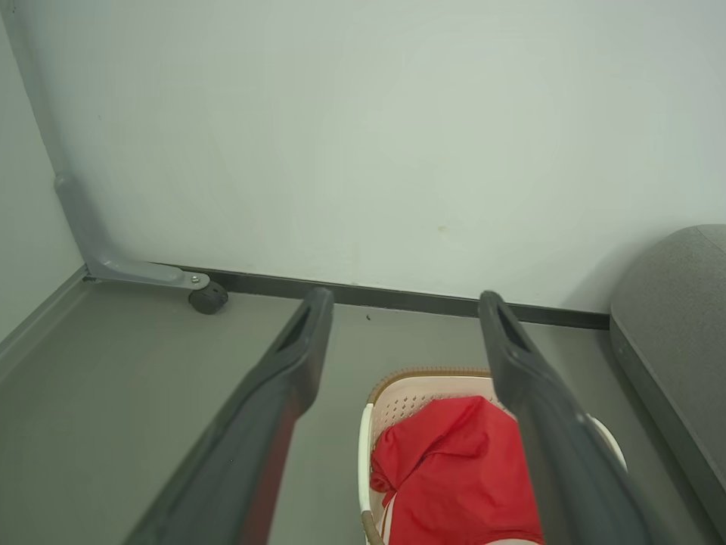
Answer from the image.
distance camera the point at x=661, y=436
About 585 millimetres from the camera.
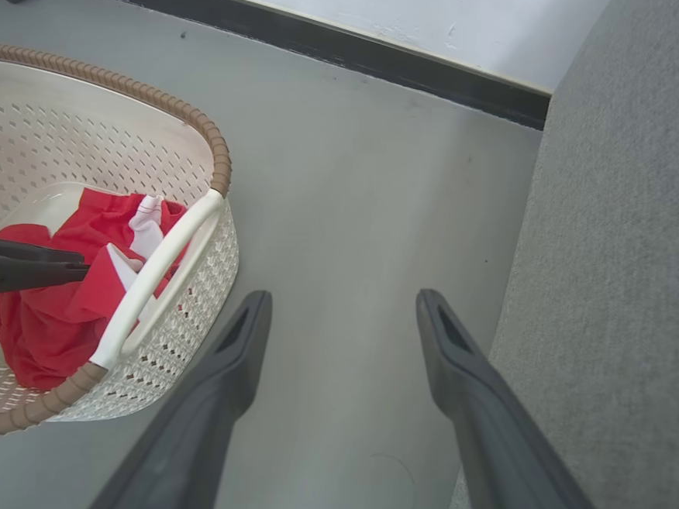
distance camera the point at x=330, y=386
About 326 millimetres from the camera.
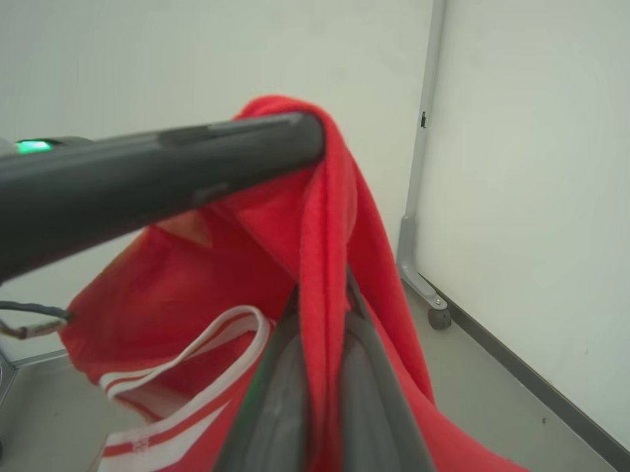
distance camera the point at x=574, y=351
About 537 millimetres from the camera.
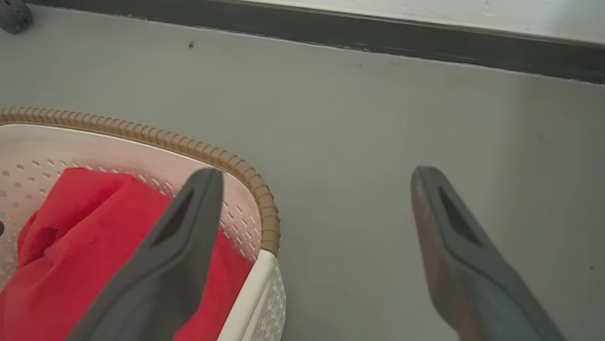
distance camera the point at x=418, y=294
About 380 millimetres from the camera.
